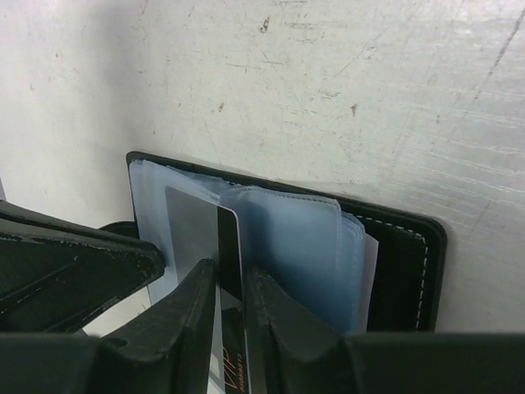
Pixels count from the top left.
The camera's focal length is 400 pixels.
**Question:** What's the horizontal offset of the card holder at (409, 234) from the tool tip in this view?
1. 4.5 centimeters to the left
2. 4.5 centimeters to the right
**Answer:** 2.

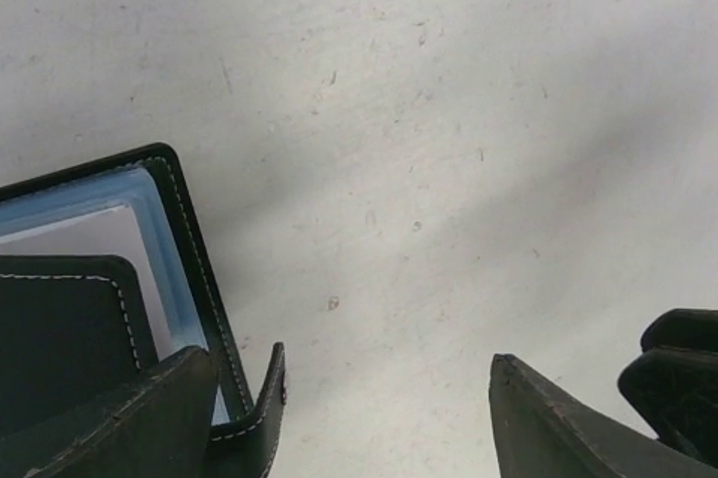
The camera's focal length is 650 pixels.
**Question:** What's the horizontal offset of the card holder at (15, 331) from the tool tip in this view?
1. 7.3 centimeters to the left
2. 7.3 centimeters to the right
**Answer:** 1.

